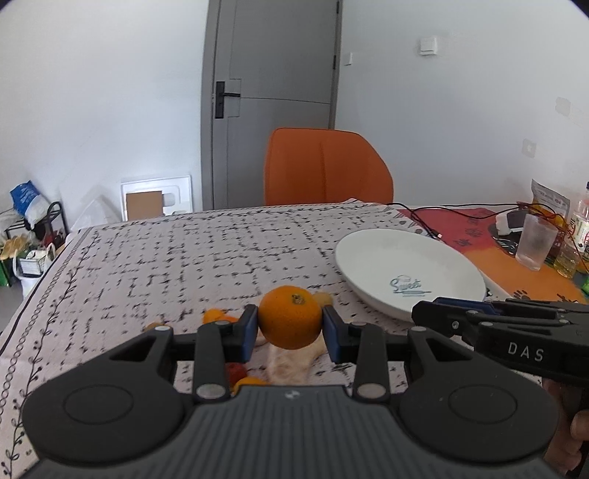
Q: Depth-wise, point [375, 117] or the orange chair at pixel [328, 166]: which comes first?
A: That would be the orange chair at pixel [328, 166].
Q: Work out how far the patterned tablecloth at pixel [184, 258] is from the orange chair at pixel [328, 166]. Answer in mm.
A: Approximately 643 mm.
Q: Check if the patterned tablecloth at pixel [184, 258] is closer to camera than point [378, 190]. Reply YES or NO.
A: YES
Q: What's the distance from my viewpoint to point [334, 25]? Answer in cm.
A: 140 cm, roughly.
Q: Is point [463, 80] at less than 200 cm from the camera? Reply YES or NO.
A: YES
